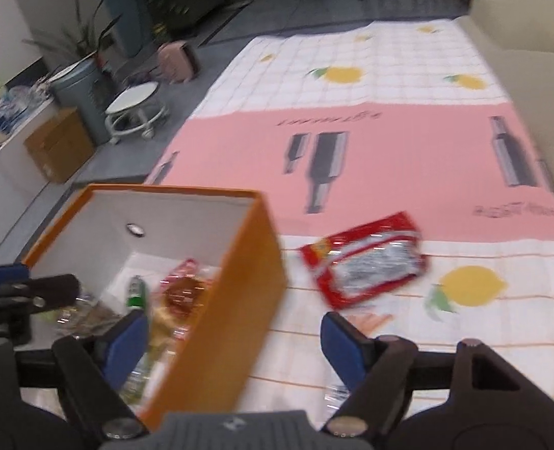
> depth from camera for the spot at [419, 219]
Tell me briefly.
I'd say 1.3 ft.
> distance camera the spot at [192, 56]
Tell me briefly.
About 6.4 ft.
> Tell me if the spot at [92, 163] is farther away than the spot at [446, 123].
Yep
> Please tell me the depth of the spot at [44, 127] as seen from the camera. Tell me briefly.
Somewhere near 4.8 ft.
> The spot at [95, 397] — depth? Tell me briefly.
0.2 ft, roughly.
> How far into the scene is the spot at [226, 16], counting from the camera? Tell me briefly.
The depth is 10.2 ft.
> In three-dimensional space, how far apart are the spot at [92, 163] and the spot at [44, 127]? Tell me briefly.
1.0 ft or so.
